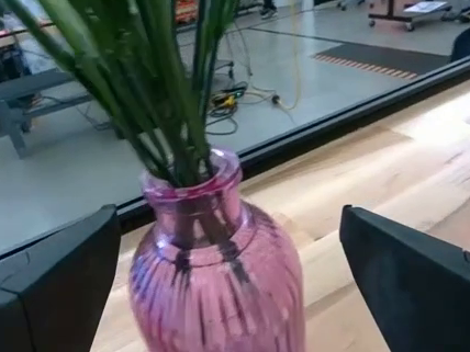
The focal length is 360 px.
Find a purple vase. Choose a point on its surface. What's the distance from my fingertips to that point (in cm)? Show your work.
Where the fingertips would meet: pixel (233, 221), depth ≈ 11.0 cm
Purple vase: pixel (215, 272), depth ≈ 10.3 cm
Forward = object depth − fingertip depth = 10.3 − 11.0 = -0.7 cm
Right of the fingertips ≈ -0.6 cm
Down from the fingertips ≈ 1.4 cm
Distance = √(forward² + right² + down²) = √((-0.7)² + (-0.6)² + 1.4²) = 1.7 cm
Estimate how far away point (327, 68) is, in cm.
305.9
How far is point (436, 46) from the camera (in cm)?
300.0
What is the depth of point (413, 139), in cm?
33.2
